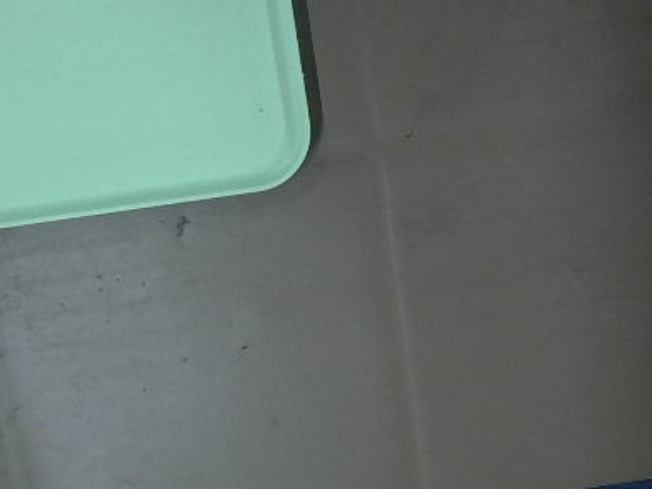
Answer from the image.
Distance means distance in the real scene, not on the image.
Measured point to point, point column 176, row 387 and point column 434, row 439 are 6.4 in apart.
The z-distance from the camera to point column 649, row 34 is 17.0 in.
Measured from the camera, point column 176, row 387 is 18.9 in away.
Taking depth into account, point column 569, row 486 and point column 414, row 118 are 10.0 in apart.
